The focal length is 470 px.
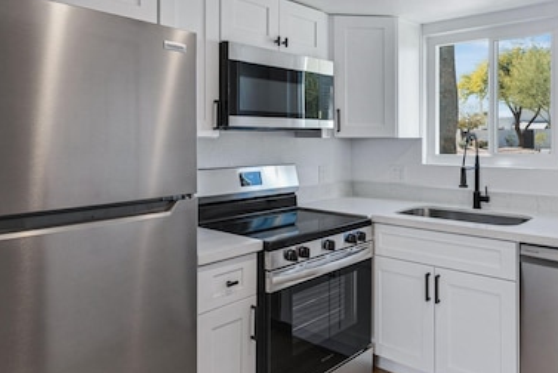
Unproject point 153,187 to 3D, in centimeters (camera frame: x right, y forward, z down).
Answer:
(-40, 162, 0)

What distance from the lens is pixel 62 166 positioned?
1409 mm

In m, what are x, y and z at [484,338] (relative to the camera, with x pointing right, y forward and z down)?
(1.04, 2.29, 0.77)

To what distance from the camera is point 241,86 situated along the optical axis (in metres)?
2.40

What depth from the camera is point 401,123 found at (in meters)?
3.06

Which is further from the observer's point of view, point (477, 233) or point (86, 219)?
point (477, 233)

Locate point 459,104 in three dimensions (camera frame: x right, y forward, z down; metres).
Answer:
(1.28, 3.13, -0.58)

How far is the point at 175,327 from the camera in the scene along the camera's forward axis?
5.63 ft

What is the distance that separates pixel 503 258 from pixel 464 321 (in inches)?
16.5

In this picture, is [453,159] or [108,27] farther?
[453,159]

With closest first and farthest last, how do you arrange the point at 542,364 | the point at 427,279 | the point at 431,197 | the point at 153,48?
the point at 153,48, the point at 542,364, the point at 427,279, the point at 431,197

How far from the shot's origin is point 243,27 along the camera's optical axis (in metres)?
2.51

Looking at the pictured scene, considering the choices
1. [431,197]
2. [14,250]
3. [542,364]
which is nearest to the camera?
[14,250]

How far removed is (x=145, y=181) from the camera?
1.60 metres

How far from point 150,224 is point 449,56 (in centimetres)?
248

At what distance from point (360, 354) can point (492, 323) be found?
76 cm

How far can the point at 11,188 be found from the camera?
133cm

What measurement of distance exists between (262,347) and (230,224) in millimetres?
696

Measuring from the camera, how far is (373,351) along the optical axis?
278 cm

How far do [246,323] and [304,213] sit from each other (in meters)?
0.90

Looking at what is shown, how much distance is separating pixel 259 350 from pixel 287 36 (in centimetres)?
171

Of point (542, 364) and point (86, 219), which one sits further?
point (542, 364)

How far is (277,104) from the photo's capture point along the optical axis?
257 centimetres
